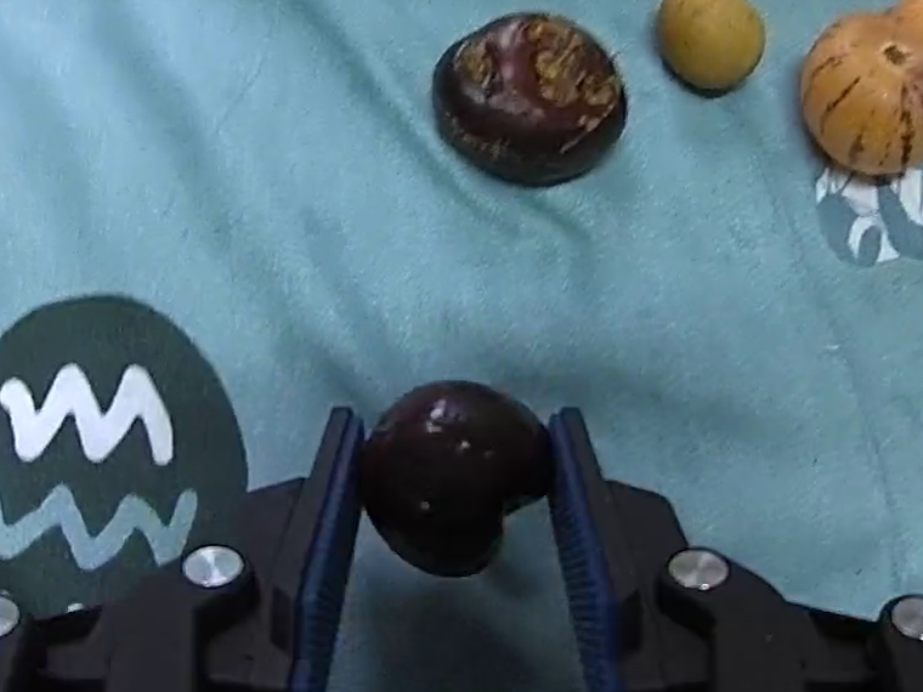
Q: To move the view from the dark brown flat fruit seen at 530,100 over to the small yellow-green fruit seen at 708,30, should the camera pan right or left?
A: right
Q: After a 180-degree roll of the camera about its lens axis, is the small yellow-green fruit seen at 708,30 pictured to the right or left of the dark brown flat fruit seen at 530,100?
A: left
